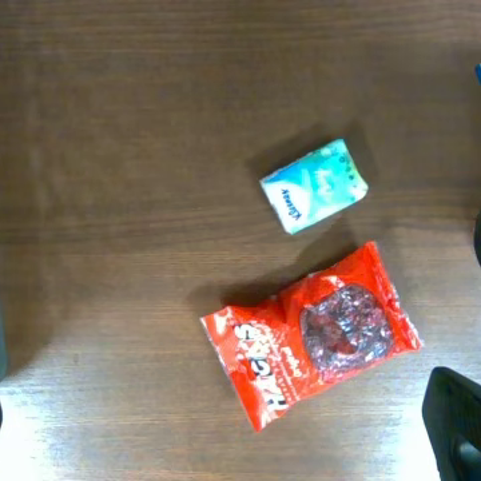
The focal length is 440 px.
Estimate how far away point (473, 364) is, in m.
0.396
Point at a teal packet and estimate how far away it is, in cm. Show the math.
Location: (313, 187)
Edge pixels: (274, 208), (355, 166)
Span in pixels = sqrt((355 - 274)^2 + (208 - 166)^2) = 91 px
Actual span: about 7.5 cm
Distance = focal length * actual span / span in pixels = 440 * 7.5 / 91 = 36.3 cm
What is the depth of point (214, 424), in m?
0.412
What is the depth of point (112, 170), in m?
0.390
